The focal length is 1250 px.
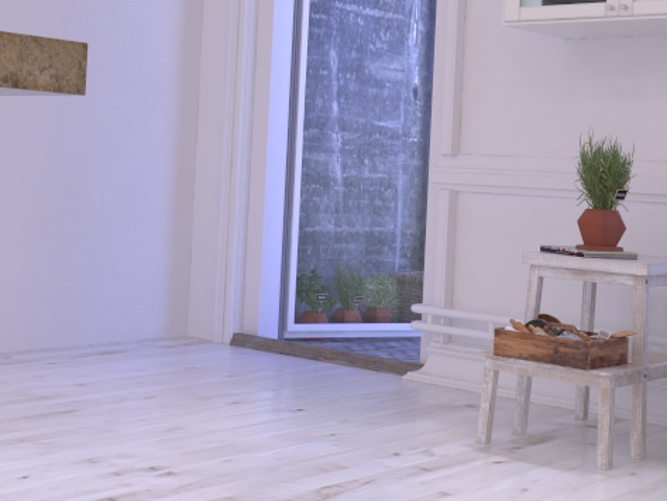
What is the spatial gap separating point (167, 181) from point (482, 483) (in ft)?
8.45

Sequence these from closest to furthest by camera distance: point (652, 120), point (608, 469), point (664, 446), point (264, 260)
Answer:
point (608, 469)
point (664, 446)
point (652, 120)
point (264, 260)

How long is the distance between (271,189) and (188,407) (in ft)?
5.11

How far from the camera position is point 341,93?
17.9ft

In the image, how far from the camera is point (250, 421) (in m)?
3.72

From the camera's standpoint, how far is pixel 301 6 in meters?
5.33

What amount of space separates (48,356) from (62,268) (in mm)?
375

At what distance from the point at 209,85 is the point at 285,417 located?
200 centimetres

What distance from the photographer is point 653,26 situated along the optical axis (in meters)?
3.80

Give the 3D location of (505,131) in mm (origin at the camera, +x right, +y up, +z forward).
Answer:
(607, 419, 4408)

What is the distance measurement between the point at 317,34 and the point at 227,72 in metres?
0.45

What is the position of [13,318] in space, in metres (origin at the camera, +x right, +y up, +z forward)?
(-1.21, -0.25, 4.75)

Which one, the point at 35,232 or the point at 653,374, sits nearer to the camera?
the point at 653,374

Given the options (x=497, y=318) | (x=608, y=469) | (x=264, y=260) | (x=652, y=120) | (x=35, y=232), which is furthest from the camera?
(x=264, y=260)

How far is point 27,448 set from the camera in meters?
3.24

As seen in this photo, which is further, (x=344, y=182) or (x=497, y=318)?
(x=344, y=182)

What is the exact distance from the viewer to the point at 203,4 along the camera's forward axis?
537cm

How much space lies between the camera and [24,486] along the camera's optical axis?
2867 mm

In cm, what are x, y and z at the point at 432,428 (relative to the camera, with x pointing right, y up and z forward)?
(29, -52, 376)

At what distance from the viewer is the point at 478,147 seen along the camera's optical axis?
176 inches

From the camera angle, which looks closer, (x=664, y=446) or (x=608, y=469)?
(x=608, y=469)

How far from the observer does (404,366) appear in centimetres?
470

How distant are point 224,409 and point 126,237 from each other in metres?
1.48
